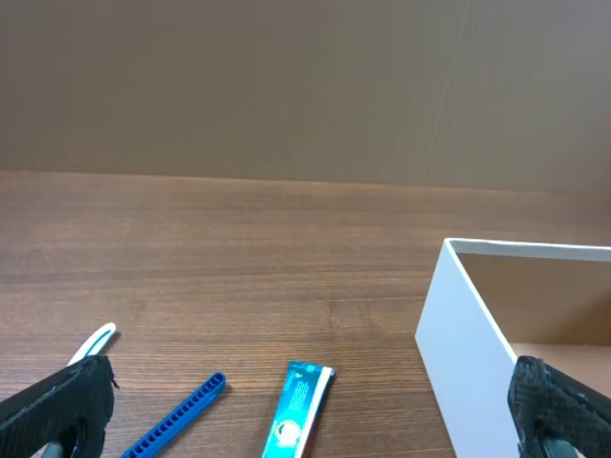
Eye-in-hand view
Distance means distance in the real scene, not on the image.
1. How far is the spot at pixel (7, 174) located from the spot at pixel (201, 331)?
0.418 m
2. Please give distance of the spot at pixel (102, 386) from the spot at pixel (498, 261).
0.289 m
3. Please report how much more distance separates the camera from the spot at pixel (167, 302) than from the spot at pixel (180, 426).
0.109 m
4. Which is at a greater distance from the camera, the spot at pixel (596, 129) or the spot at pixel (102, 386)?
the spot at pixel (596, 129)
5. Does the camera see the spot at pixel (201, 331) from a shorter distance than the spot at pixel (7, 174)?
yes
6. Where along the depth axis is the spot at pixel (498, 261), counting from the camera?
0.308 m
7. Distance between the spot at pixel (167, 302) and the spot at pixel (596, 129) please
0.656 m
